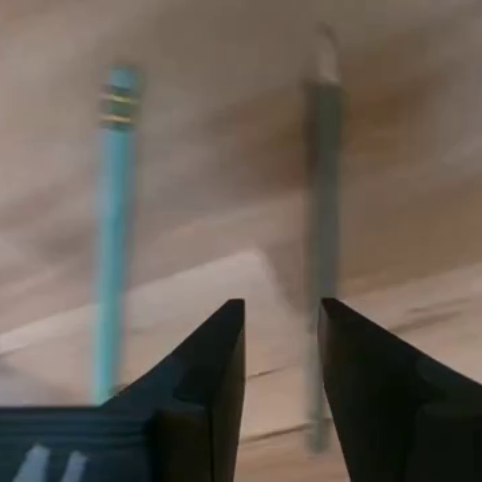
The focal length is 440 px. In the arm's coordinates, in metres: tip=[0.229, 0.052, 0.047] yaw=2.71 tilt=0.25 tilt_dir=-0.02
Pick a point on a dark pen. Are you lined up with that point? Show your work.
Dark pen: at (324, 201)
Where the gripper would land: (310, 225)
Error right in the picture: about 0.004 m
Error up in the picture: about 0.010 m
Picture right, in the arm's axes = (cos(yaw), sin(yaw)) = (cos(2.71), sin(2.71)) = (-0.908, 0.418)
Picture up, in the arm's axes = (-sin(yaw), cos(yaw)) = (-0.418, -0.908)
Move = error right * picture right + error up * picture up = 0.004 * (-0.908, 0.418) + 0.010 * (-0.418, -0.908) = (-0.008, -0.007) m
Target = tip + move = (0.229, 0.052) + (-0.008, -0.007) = (0.221, 0.045) m
Distance to move = sqrt((-0.008)^2 + (-0.007)^2) = 0.011 m
Lined up (within 0.02 m)? 0.011 < 0.02, so yes
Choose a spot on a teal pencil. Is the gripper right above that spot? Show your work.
Teal pencil: at (115, 213)
Where the gripper would land: (310, 225)
Error right in the picture: about -0.077 m
Error up in the picture: about -0.001 m
Picture right, in the arm's axes = (cos(yaw), sin(yaw)) = (cos(2.71), sin(2.71)) = (-0.908, 0.418)
Picture up, in the arm's axes = (-sin(yaw), cos(yaw)) = (-0.418, -0.908)
Move = error right * picture right + error up * picture up = -0.077 * (-0.908, 0.418) + (-0.001) * (-0.418, -0.908) = (0.070, -0.031) m
Target = tip + move = (0.229, 0.052) + (0.070, -0.031) = (0.299, 0.021) m
Distance to move = sqrt(0.070^2 + (-0.031)^2) = 0.077 m
Lined up (within 0.02 m)? 0.077 >= 0.02, so no
